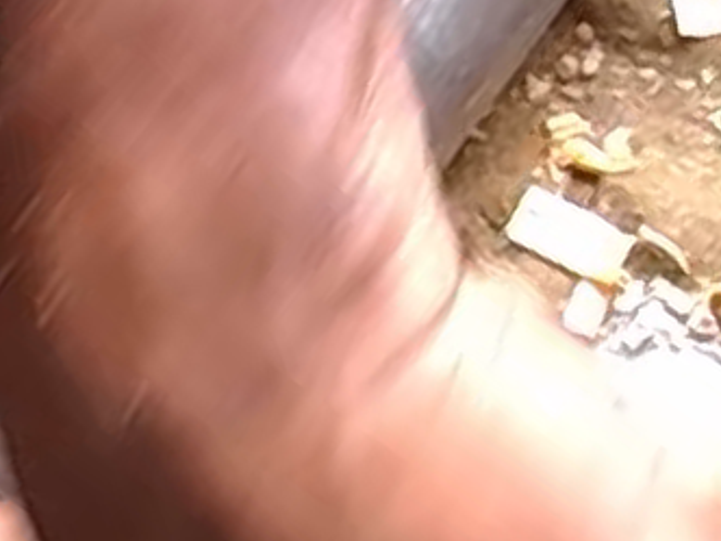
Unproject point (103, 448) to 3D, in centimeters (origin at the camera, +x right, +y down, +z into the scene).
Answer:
(-3.0, 2.1, 19.0)

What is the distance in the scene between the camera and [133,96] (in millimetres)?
187

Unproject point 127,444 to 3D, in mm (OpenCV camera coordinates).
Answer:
(-27, 20, 187)

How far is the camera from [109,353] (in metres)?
0.186

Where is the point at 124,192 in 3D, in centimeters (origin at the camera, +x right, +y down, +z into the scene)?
(-2.7, -0.9, 18.7)

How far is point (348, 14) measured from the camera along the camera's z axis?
0.642 feet

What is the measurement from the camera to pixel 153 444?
0.186 metres

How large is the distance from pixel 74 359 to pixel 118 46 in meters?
0.037

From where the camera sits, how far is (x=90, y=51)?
0.186 metres

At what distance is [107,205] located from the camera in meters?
0.187

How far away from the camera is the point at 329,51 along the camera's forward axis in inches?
7.64

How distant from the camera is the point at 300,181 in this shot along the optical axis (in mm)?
190

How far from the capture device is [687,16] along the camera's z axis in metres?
0.526
